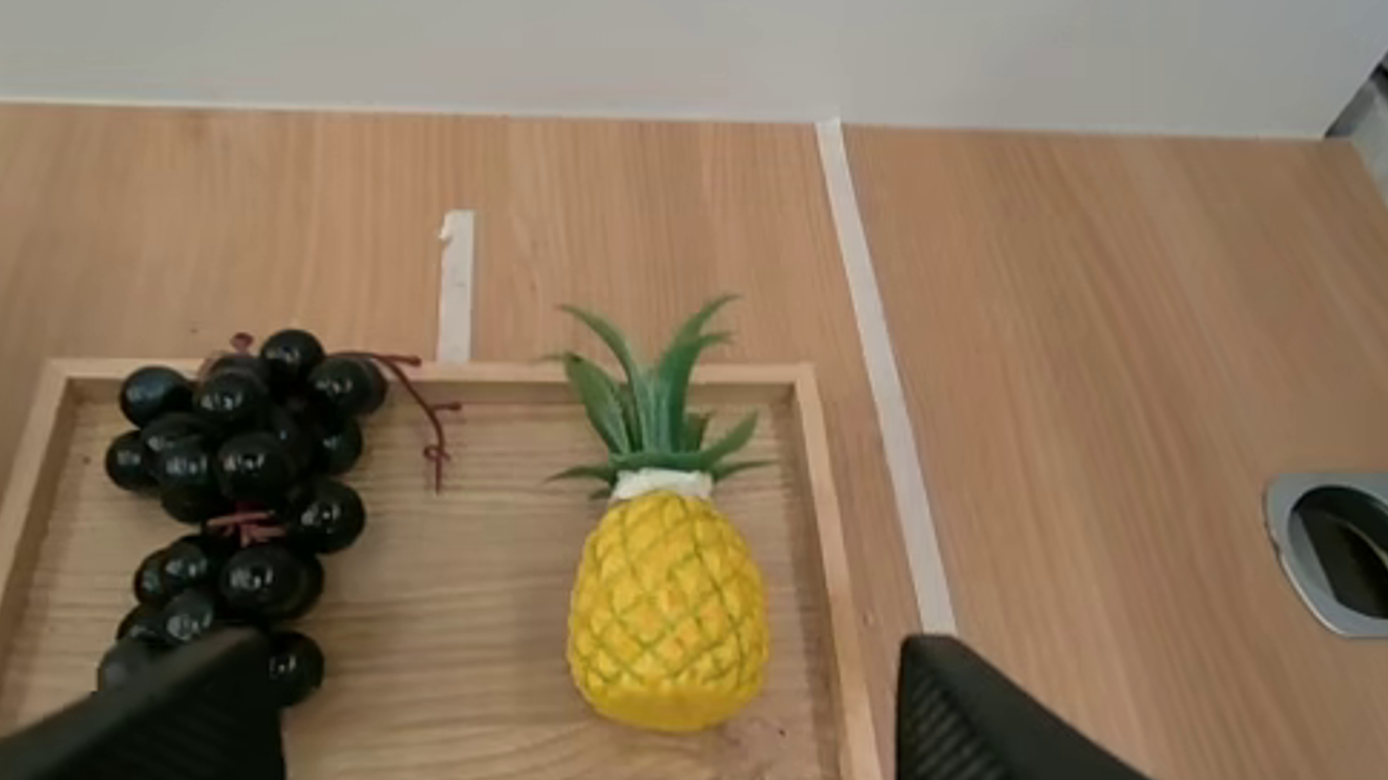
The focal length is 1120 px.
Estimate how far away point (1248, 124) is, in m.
0.538
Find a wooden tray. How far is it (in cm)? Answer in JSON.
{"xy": [448, 744], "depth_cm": 32.8}
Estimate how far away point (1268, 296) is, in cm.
48.3
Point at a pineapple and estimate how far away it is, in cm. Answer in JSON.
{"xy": [669, 615], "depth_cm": 29.8}
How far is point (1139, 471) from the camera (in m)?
0.423
